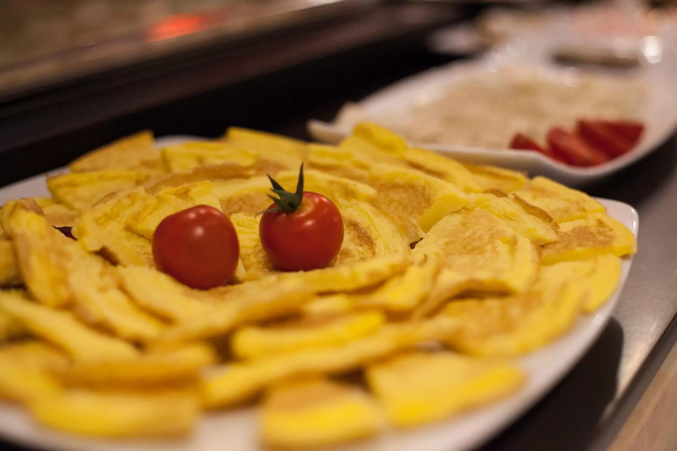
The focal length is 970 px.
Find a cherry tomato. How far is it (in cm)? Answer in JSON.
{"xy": [197, 247], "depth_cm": 33.1}
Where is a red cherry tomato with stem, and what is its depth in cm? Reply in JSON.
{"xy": [300, 229], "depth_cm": 34.2}
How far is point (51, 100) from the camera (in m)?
0.484
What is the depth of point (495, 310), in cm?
31.5
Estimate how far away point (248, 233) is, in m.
0.379
